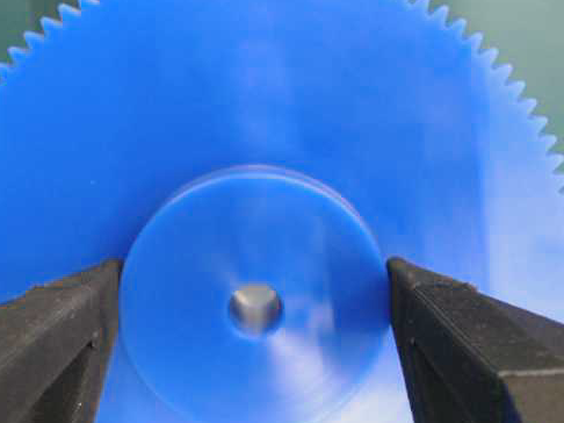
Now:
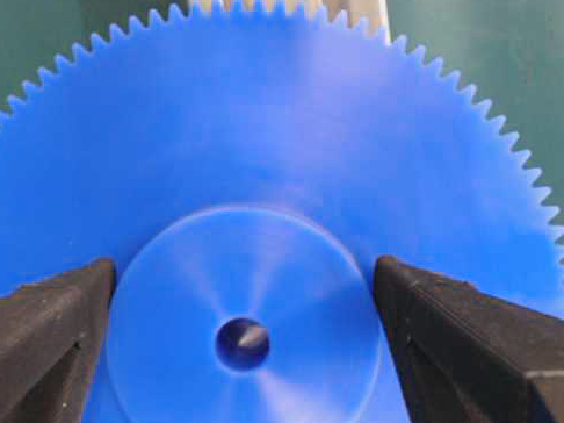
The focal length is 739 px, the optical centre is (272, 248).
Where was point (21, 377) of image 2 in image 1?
on the gripper
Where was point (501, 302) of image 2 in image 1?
on the gripper
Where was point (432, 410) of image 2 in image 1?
on the gripper
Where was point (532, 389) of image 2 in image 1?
on the gripper
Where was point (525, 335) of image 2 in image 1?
on the gripper
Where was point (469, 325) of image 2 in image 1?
on the gripper
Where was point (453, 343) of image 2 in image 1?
on the gripper
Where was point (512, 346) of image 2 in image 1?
on the gripper
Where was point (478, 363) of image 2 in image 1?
on the gripper
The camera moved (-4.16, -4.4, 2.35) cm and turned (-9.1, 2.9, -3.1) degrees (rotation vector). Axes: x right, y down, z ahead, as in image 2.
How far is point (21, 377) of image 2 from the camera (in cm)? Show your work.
Same point in image 1: it moves with the camera, so can't triangulate
Depth by eye ≈ 11.3 cm
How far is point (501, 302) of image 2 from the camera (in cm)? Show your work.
Same point in image 1: it moves with the camera, so can't triangulate
Depth by eye ≈ 13.0 cm
